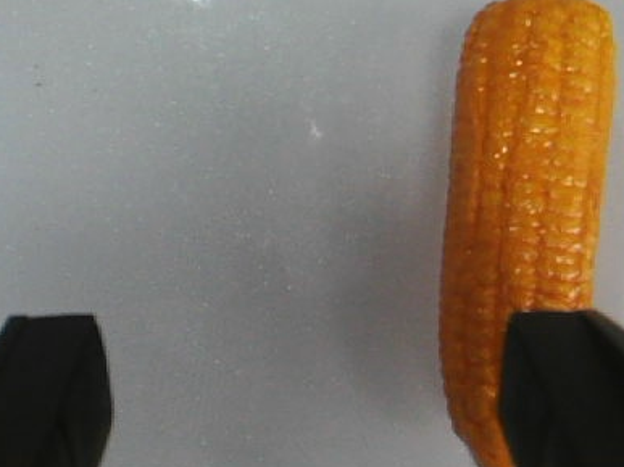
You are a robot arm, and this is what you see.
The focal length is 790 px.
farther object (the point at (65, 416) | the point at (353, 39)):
The point at (353, 39)
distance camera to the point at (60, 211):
26.7 cm
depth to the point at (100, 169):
26.9 cm
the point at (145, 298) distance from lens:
26.0 cm
